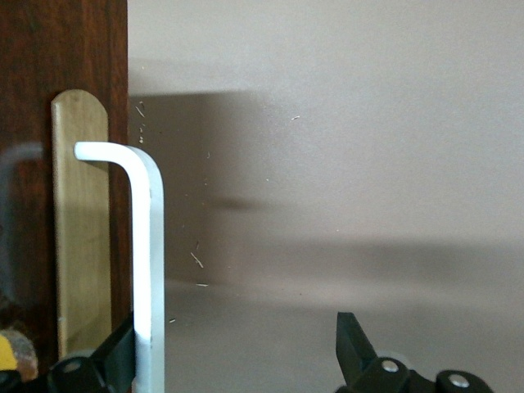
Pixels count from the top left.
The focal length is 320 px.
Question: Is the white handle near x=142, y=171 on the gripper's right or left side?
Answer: left

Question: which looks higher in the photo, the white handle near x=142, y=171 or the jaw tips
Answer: the white handle near x=142, y=171

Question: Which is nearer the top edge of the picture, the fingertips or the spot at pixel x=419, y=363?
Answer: the fingertips

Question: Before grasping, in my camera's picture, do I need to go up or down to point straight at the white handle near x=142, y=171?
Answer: up

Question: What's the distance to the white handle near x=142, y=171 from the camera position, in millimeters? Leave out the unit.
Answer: 117

